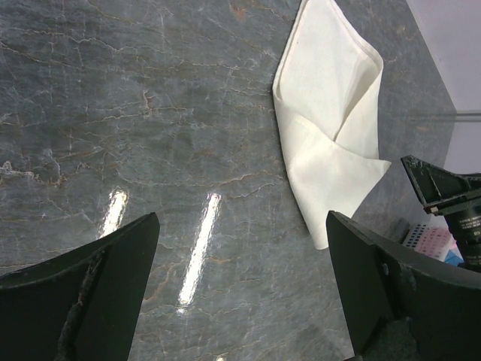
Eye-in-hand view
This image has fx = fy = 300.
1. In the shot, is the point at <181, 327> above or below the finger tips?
Below
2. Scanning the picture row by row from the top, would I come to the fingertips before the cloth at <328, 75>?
No
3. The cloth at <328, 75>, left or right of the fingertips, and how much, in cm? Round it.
Right: 12 centimeters
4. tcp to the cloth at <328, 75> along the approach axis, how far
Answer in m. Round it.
0.30 meters
